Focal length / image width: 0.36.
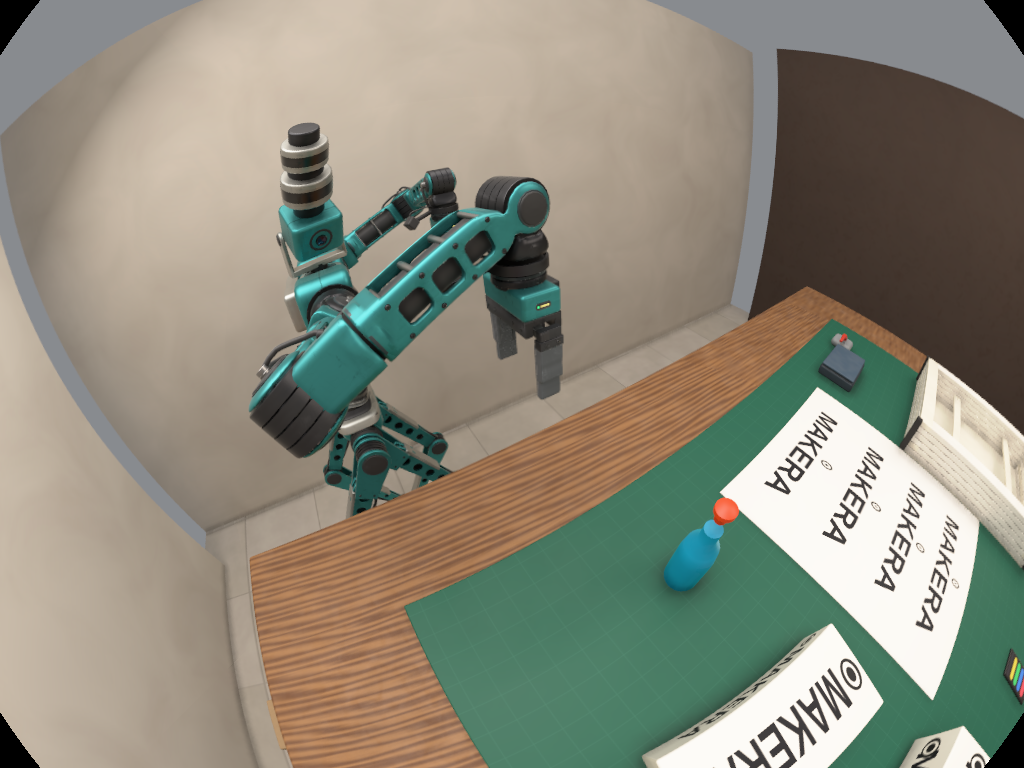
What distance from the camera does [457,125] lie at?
114.1 centimetres

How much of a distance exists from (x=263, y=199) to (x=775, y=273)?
3.11 m

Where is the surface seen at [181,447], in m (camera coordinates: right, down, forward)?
(-1.485, 0.285, 1.157)

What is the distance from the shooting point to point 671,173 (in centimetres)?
175.4

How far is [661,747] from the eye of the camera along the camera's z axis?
30.4 cm

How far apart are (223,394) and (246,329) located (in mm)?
314

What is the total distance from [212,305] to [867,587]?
6.695 ft

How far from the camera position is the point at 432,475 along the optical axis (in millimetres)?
1048

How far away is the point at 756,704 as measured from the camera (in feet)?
0.92

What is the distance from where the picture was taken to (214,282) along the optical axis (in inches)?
38.56

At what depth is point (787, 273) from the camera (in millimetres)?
2091

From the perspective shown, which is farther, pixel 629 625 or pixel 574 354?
pixel 574 354

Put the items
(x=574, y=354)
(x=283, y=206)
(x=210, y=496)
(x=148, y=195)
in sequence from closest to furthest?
(x=283, y=206)
(x=148, y=195)
(x=210, y=496)
(x=574, y=354)

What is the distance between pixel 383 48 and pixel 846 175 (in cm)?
261.9

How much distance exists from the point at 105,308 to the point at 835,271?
3878 millimetres

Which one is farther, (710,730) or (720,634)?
(720,634)

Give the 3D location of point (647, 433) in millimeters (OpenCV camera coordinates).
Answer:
(325, 119, 835)

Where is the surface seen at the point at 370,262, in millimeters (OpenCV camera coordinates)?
(-540, -464, 1278)

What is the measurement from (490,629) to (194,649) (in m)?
1.29

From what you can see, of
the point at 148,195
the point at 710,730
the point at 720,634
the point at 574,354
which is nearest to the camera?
the point at 710,730

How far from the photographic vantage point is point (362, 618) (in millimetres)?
531

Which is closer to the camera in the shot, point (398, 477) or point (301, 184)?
point (301, 184)

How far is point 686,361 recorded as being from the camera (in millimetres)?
1043
